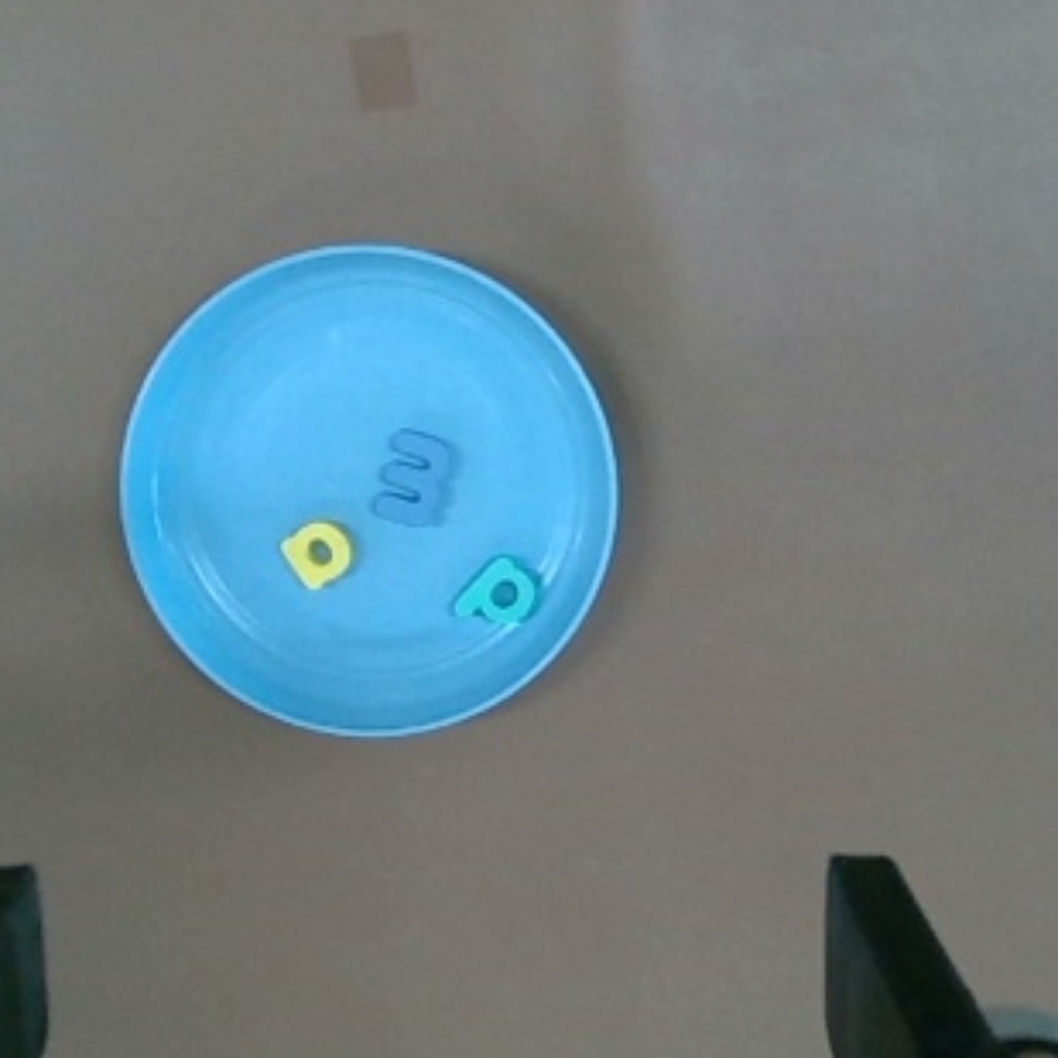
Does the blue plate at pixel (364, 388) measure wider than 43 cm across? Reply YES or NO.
NO
